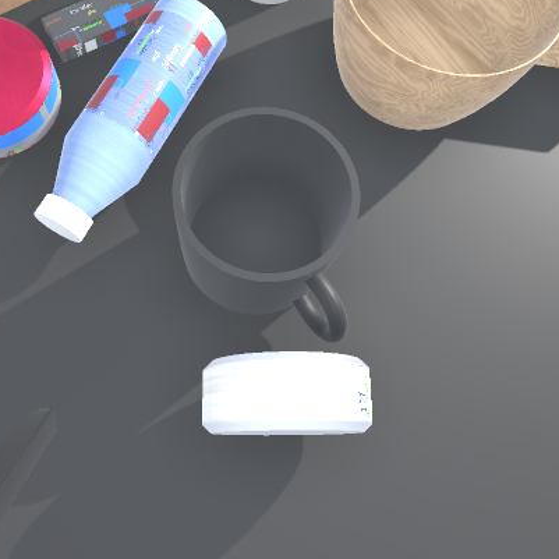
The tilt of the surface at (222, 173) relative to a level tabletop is 88°.
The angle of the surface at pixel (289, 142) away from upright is 1°.
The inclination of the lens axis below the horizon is 74°.
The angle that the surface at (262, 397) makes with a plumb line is 68°.
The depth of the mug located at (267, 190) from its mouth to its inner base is 8 cm.
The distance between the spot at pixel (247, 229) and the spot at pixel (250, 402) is 13 cm.
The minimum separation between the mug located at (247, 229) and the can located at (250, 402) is 1 cm.
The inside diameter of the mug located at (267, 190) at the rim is 8 cm.
